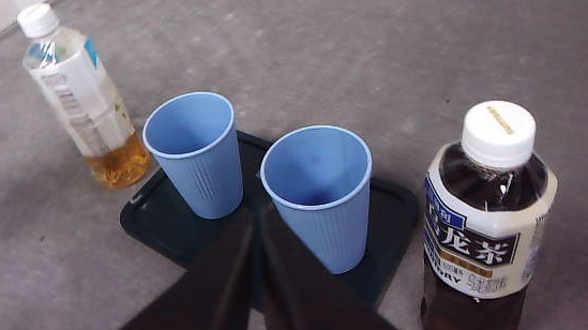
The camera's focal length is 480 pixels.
Input: Assuming the blue cup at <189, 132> and the white cap at <498, 134> were identical in real size, which would cover fewer pixels, the blue cup or the white cap at <498, 134>?
Output: the blue cup
Input: Of two statements, 'the white cap at <498, 134> is left of the centre' and 'the white cap at <498, 134> is right of the centre', which is true, the second or the first?
Output: the second
Input: If the dark tea bottle at <492, 191> shifted slightly right in the frame, would the horizontal distance between the dark tea bottle at <492, 191> and the blue cup shrink?
Output: no
Input: Which side of the dark tea bottle at <492, 191>, left or right from the camera's view, can a gripper come in from sideways with no risk of bumping the blue cup?
Output: right
Input: Would a stick that only spans the distance from the camera to the blue cup be long enough to touch the dark tea bottle at <492, 191> from the camera?
Output: yes
Input: After mirroring the image left-to-right, which would appear higher, the dark tea bottle at <492, 191> or the blue cup?
Output: the blue cup
